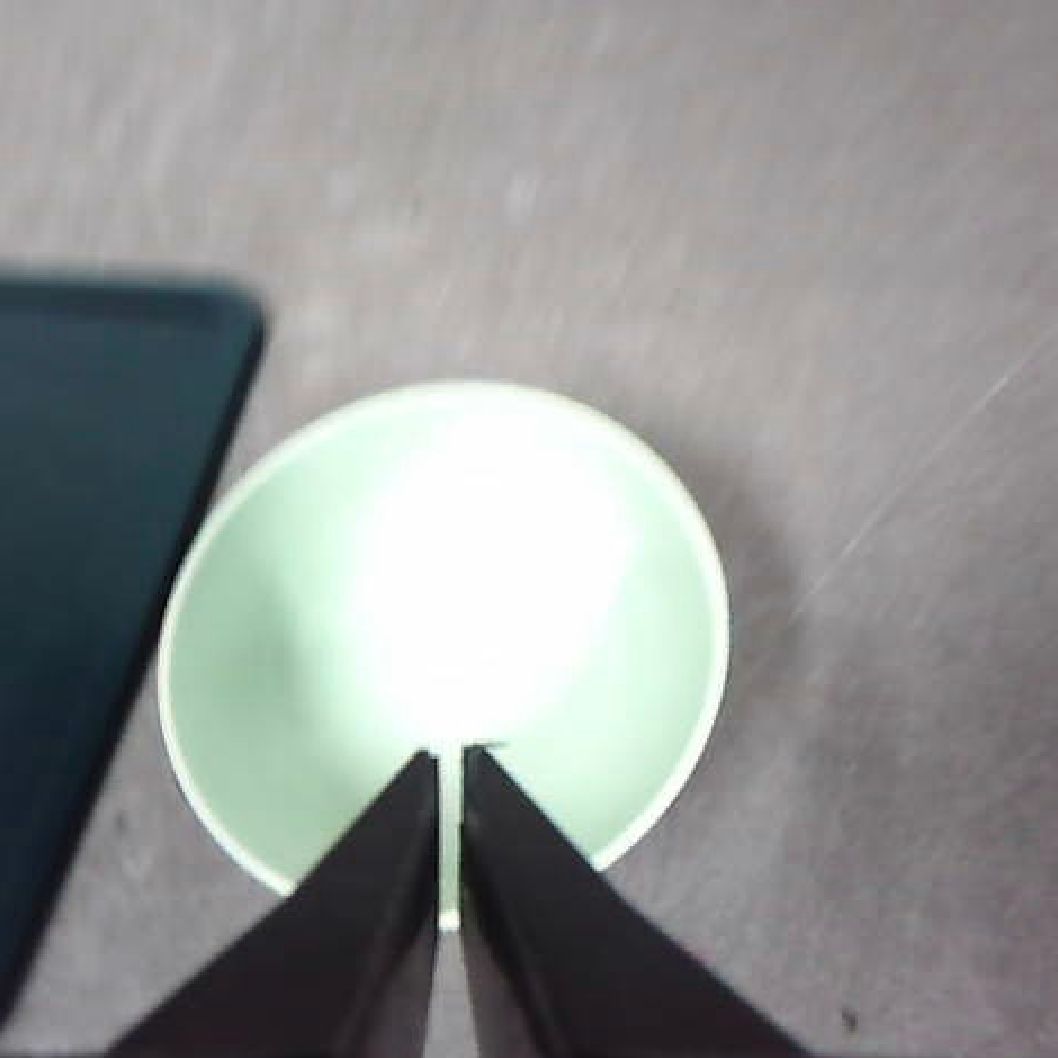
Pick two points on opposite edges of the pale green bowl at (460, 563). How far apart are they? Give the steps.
Real span ≈ 13.4 cm
Opposite edges: (173, 592), (717, 705)
Span in pixels = √((717 - 173)² + (705 - 592)²) = 556 px
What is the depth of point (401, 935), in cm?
8.5
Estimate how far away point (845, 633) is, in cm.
27.4
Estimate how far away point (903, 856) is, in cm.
24.6
